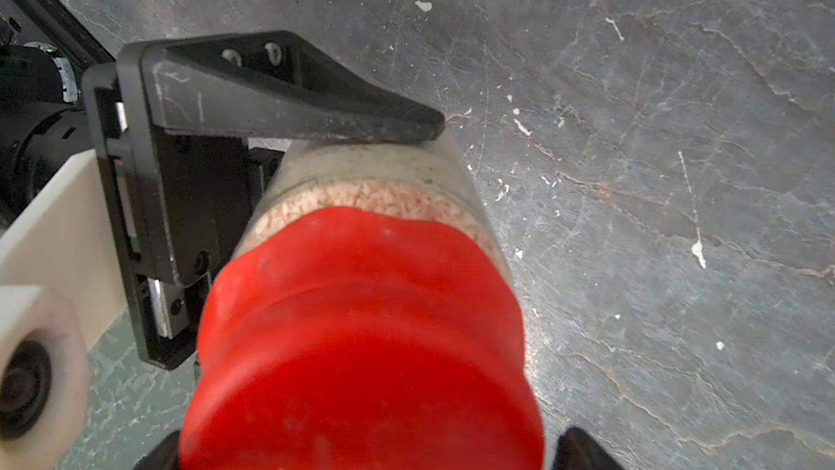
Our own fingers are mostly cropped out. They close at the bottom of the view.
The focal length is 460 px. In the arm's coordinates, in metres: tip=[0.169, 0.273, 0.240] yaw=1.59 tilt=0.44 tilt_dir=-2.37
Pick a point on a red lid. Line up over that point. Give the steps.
Red lid: pixel (360, 422)
Going straight down, the gripper lands at: (381, 453)
Error right in the image ≈ 0.002 m
Error up in the image ≈ 0.019 m
Image right, in the arm's axes = (cos(yaw), sin(yaw)) = (cos(1.59), sin(1.59)) = (-0.019, 1.000)
Image up, in the arm's axes = (-sin(yaw), cos(yaw)) = (-1.000, -0.019)
Move = error right · image right + error up · image up = 0.002 · (-0.019, 1.000) + 0.019 · (-1.000, -0.019) = (-0.019, 0.002) m
New position = tip + move = (0.169, 0.273) + (-0.019, 0.002) = (0.150, 0.275) m
Length of the move = √((-0.019)² + 0.002²) = 0.019 m
Already lined up (within 0.02 m)? 0.019 < 0.02, so yes
